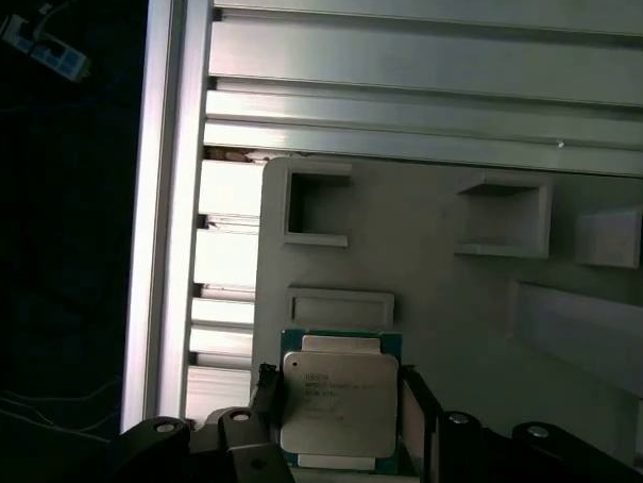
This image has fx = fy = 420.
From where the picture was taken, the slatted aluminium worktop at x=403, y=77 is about 0.239 meters away.
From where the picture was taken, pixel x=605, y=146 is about 0.239 meters away.
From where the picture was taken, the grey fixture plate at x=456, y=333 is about 0.234 meters away.
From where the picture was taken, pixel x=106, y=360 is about 1.075 meters away.
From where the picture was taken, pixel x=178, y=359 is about 0.241 meters away.
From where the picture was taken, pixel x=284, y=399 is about 0.151 meters away.
